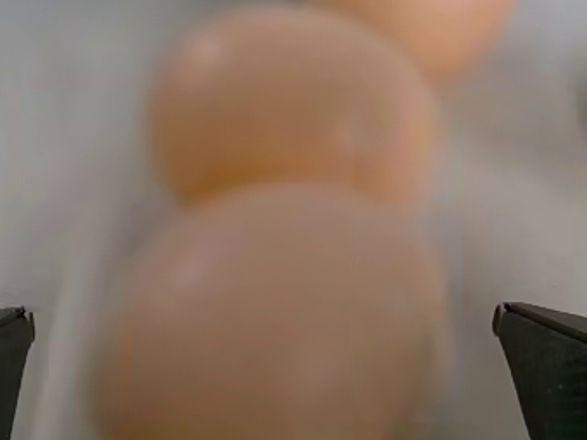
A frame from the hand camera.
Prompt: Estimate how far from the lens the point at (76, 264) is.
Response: 0.123 metres

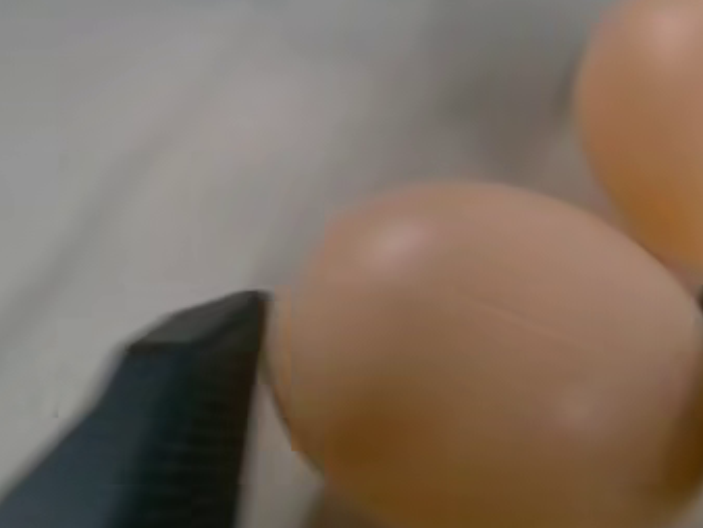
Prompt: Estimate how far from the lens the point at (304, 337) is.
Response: 0.091 metres

